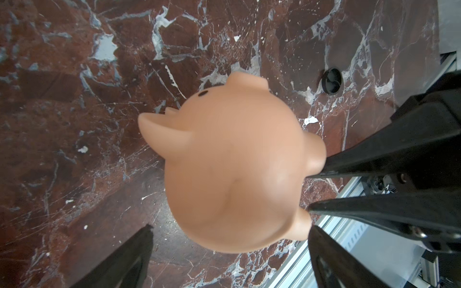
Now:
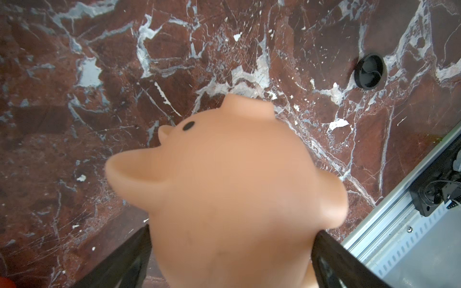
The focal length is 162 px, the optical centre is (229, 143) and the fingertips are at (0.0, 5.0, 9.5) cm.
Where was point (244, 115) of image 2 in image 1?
[249, 85]
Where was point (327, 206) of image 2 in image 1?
[311, 159]
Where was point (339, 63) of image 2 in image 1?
[311, 72]
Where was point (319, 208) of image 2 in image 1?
[306, 161]
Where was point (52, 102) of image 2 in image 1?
[63, 70]
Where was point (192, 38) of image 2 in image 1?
[201, 33]
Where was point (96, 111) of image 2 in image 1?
[107, 84]
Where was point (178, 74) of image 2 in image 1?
[186, 61]
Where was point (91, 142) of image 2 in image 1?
[98, 114]
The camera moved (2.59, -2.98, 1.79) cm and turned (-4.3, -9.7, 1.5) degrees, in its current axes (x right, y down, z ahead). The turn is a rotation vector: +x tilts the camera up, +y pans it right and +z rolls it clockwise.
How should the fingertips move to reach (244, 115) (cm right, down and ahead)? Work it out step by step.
In image 1: (249, 85)
Lens distortion: small
Without the rotation = (249, 85) rotated by (4.3, 9.7, -1.5) degrees = (277, 68)
Parallax in y = 68 - 115 = -47 px
Pixels from centre = 68 - 143 = -75 px
Depth = (focal length * move down - pixels from centre * move ahead) / parallax = (162 * (-2.98) - (-75) * 1.79) / (-47) = (-482.76 - (-134.25)) / (-47) = -348.51 / (-47) = 7.4 cm
Right of the camera = (x - centre x) * depth / focal length = (244 - 229) * 7.4 / 162 = 0.7 cm
Down from the camera = (y - centre y) * depth / focal length = (115 - 143) * 7.4 / 162 = -1.3 cm
Offset = (right, down, depth) - fingertips = (0.7, -1.3, 7.4) - (0.0, 5.0, 9.5) = (0.7, -6.3, -2.1) cm
Would closing now pinch that exact spot? no
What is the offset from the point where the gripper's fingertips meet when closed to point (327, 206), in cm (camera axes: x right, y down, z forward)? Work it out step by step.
In image 1: (311, 159)
Lens distortion: small
Without the rotation = (311, 159) rotated by (4.3, 9.7, -1.5) degrees = (349, 145)
Parallax in y = 145 - 206 = -61 px
Pixels from centre = 145 - 143 = 2 px
Depth = (focal length * move down - pixels from centre * move ahead) / parallax = (162 * (-2.98) - 2 * 1.79) / (-61) = (-482.76 - 3.58) / (-61) = -486.34 / (-61) = 8.0 cm
Right of the camera ≈ 4.8 cm
Down from the camera ≈ 2.9 cm
Offset = (right, down, depth) - fingertips = (4.8, 2.9, 8.0) - (0.0, 5.0, 9.5) = (4.8, -2.1, -1.5) cm
Would closing now pinch that exact spot? no
